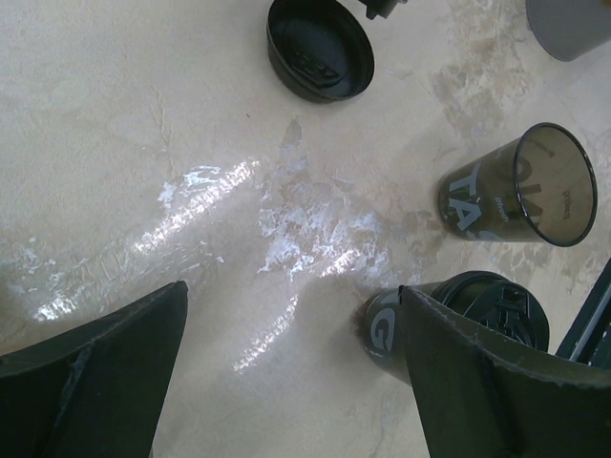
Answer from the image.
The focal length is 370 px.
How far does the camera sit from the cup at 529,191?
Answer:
315 millimetres.
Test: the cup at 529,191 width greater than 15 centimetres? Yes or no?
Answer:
No.
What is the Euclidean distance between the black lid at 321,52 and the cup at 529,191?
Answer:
209 millimetres.
